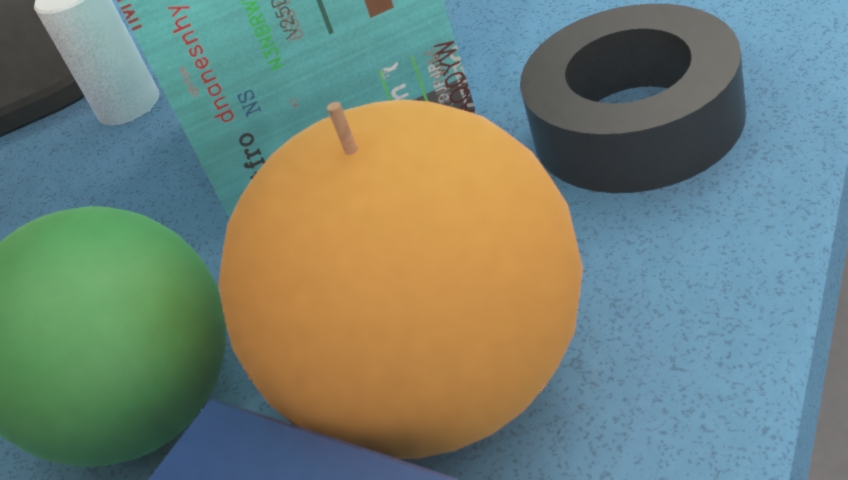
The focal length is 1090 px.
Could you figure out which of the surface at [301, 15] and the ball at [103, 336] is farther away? the surface at [301, 15]
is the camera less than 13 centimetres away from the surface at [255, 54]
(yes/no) no
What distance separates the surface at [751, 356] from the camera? ~22.6 centimetres
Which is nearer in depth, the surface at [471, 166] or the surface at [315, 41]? the surface at [471, 166]
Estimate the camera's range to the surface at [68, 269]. ~21.7 centimetres
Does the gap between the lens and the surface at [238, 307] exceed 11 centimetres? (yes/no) yes
